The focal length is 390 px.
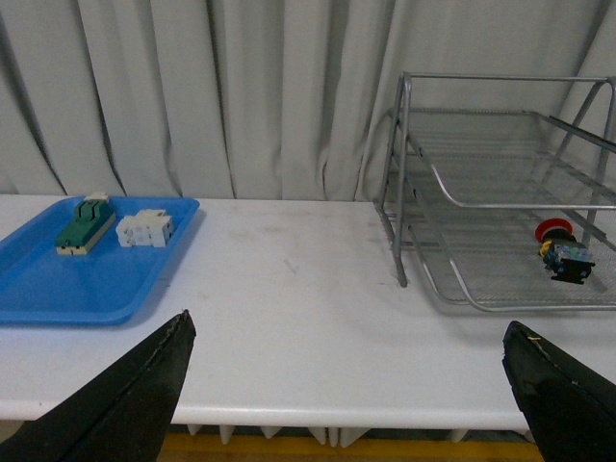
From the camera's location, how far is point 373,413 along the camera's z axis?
1.196 feet

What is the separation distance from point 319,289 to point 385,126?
312 millimetres

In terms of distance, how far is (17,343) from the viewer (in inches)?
17.06

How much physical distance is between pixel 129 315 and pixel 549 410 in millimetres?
435

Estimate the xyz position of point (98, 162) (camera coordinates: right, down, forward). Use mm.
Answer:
(-385, -137, 702)

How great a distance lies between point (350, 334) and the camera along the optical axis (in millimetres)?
452

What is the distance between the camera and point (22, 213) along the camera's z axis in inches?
27.33

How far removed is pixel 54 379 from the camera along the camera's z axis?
0.390 metres

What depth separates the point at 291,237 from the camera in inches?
25.43

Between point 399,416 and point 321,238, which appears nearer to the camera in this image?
point 399,416

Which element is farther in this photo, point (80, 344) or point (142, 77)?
point (142, 77)

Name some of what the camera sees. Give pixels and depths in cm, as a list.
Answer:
- green-and-cream switch block (82, 226): 60.2 cm
- white terminal block (145, 230): 58.8 cm

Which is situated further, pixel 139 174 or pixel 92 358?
pixel 139 174

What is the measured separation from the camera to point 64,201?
0.678m

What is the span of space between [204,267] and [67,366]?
213mm

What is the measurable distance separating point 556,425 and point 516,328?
0.072ft

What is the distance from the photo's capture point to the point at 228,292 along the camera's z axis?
519 mm

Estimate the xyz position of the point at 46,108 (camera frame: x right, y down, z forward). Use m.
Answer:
(-0.442, -0.217, 0.644)
